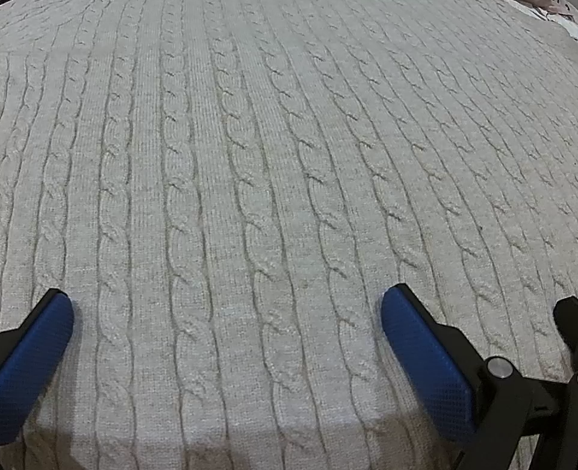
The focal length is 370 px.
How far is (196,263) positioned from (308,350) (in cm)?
4.8

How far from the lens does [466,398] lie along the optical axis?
0.073 meters

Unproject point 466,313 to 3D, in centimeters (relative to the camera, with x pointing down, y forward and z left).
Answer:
(3.1, 12.7, -6.8)

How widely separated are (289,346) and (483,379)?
6.0 centimetres

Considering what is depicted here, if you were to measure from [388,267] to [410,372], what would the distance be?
0.043 metres

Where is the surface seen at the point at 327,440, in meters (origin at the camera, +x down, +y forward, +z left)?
(0.062, 0.099, -0.014)

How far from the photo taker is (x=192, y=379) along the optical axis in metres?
0.103

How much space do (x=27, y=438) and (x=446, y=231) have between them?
170mm

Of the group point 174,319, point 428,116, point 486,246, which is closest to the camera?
point 174,319

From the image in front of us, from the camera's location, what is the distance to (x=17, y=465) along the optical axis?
0.075 m

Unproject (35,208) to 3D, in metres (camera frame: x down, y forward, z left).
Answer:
(-0.009, 0.124, 0.102)

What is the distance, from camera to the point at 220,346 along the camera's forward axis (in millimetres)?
111

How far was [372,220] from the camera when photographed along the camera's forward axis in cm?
14.4

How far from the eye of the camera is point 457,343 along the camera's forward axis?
3.52 inches

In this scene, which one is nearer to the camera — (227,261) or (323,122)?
(227,261)

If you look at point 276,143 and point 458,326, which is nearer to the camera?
point 458,326

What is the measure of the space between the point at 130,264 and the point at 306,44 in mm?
173

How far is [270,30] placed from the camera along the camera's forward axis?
21.8 cm

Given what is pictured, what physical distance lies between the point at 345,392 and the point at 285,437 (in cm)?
2.3

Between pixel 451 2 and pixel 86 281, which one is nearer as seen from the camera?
pixel 86 281

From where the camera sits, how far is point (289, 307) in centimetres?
12.1

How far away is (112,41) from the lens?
0.647ft

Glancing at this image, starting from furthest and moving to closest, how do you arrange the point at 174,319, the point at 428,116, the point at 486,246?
the point at 428,116 → the point at 486,246 → the point at 174,319
